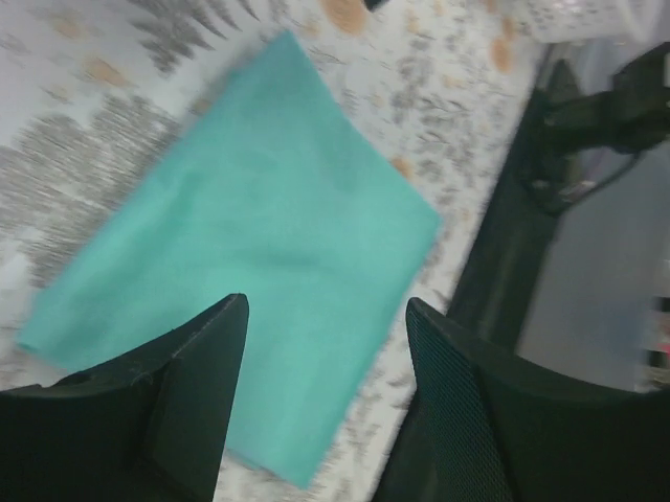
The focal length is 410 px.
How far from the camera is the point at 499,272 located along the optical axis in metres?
0.441

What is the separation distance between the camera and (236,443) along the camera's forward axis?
0.792 ft

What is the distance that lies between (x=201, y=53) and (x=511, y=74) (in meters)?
0.362

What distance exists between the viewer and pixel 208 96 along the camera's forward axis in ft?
0.844

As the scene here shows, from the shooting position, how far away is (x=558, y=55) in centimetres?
52.5

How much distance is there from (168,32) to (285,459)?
27.3 centimetres

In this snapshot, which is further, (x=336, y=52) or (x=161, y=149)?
(x=336, y=52)

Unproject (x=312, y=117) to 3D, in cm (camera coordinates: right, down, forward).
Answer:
(-1.0, -9.4, 28.1)

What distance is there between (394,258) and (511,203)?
0.225m

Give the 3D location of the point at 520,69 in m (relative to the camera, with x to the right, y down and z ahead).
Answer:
(0.226, -0.215, 0.473)

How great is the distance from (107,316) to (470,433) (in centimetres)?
18.4

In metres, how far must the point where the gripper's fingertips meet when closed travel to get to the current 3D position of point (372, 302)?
0.145

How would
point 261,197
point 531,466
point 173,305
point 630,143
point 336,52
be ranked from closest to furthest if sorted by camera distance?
point 531,466
point 173,305
point 261,197
point 336,52
point 630,143

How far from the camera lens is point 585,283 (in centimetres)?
56.2

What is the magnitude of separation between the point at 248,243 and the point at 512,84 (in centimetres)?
38.4

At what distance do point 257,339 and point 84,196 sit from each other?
0.124 meters

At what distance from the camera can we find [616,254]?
62.8 cm

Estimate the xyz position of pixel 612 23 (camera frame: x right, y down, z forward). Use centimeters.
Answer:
(29.5, -23.8, 41.8)

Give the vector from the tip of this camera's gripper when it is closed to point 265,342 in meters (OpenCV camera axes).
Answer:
(-0.036, 0.036, 0.102)

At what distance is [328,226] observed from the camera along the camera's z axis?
0.928 ft

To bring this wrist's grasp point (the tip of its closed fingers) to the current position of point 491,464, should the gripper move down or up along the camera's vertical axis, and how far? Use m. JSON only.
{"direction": "down", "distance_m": 0.019}

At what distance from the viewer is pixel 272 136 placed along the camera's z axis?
262 mm

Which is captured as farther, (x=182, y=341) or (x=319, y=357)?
(x=319, y=357)

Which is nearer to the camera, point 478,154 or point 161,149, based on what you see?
point 161,149

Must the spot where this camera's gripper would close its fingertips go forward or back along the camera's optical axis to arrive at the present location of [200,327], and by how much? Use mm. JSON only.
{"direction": "back", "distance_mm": 42}

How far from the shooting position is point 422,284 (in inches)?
14.55

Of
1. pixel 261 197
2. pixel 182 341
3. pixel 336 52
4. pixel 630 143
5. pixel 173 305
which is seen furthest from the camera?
pixel 630 143
